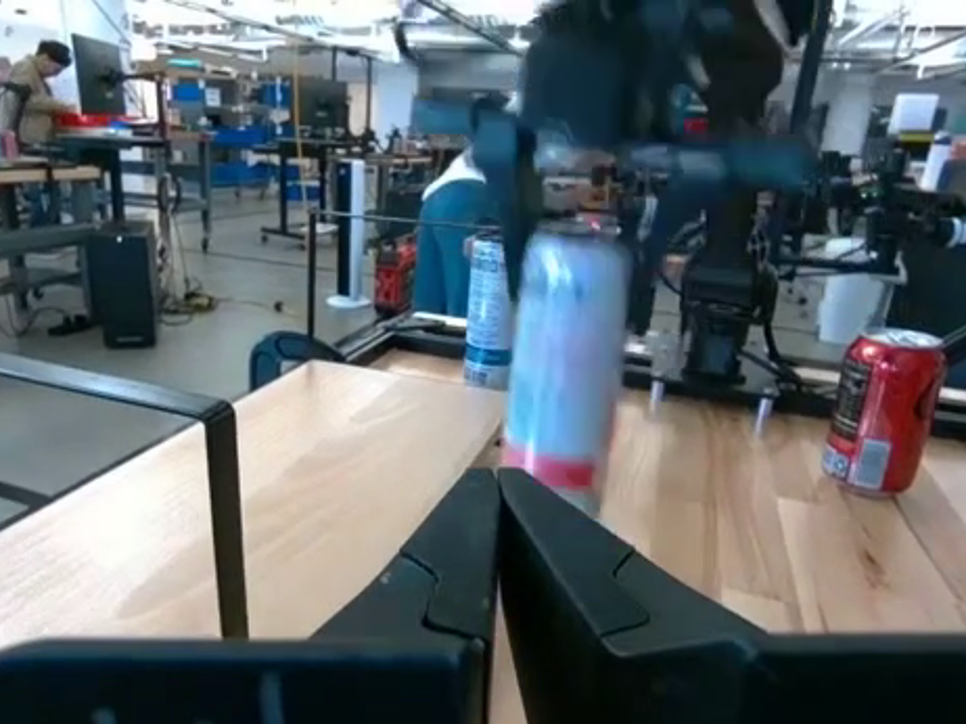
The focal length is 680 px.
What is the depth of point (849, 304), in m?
3.012
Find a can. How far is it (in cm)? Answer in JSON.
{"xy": [567, 356], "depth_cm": 32.2}
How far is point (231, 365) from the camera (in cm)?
329.4
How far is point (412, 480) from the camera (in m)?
0.422
